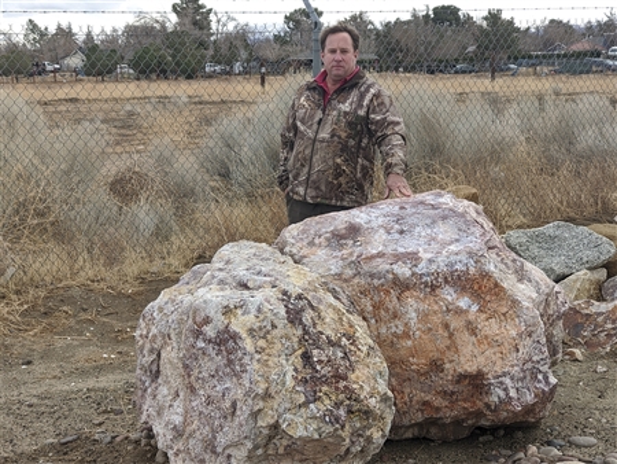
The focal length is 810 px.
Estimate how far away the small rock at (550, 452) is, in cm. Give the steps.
Edge pixels: (538, 452), (561, 452)
Real span ≈ 9.4 cm
Apparent span = 561 - 538 = 23 px
Distance = focal length · real span / apparent span = 810 · 9.4 / 23 = 331.0 cm
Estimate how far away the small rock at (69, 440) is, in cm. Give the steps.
Edge pixels: (58, 442), (79, 436)
Real span ≈ 9.9 cm
Apparent span = √((79 - 58)² + (442 - 436)²) = 22 px
Distance = focal length · real span / apparent span = 810 · 9.9 / 22 = 364.5 cm
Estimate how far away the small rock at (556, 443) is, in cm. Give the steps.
Edge pixels: (545, 443), (565, 444)
Real span ≈ 8.9 cm
Apparent span = √((565 - 545)² + (444 - 443)²) = 20 px
Distance = focal length · real span / apparent span = 810 · 8.9 / 20 = 360.4 cm
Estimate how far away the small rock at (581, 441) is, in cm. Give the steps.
Edge pixels: (568, 441), (597, 442)
Real span ≈ 12.7 cm
Apparent span = √((597 - 568)² + (442 - 441)²) = 29 px
Distance = focal length · real span / apparent span = 810 · 12.7 / 29 = 354.7 cm
